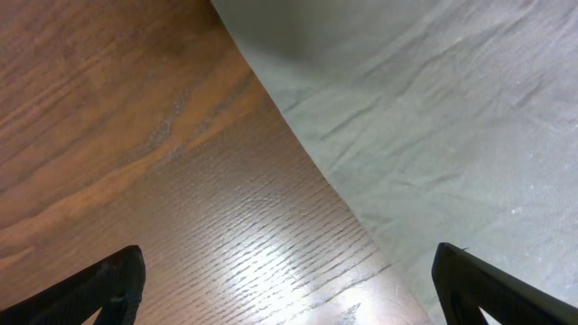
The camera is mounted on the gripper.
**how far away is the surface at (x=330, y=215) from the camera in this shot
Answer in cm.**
Looks like 22.0 centimeters.

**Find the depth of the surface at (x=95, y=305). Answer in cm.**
About 7.5 centimeters.

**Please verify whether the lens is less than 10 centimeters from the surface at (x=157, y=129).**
No.

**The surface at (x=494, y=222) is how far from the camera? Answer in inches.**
The camera is 8.5 inches from the surface at (x=494, y=222).

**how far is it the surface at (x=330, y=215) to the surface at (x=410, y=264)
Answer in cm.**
About 7.4 centimeters apart.

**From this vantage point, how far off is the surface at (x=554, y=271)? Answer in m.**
That's 0.222 meters.

